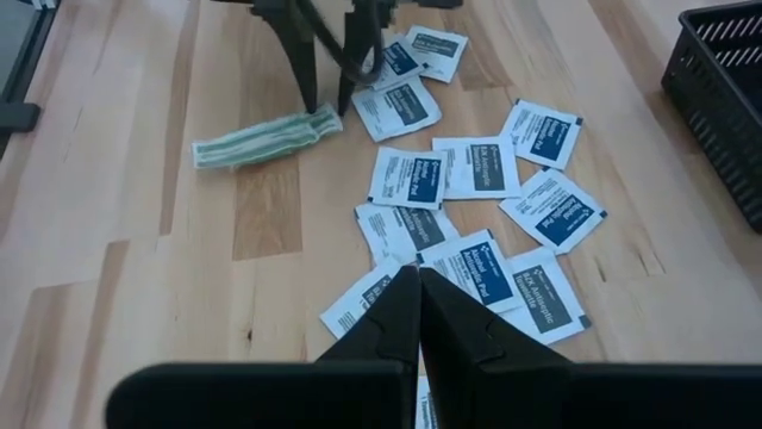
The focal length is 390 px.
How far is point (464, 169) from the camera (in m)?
0.268
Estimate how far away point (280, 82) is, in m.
0.316
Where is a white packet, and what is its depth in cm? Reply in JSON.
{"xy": [482, 171], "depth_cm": 26.7}
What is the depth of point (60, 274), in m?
0.251
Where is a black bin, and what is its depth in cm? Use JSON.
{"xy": [712, 76], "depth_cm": 23.5}
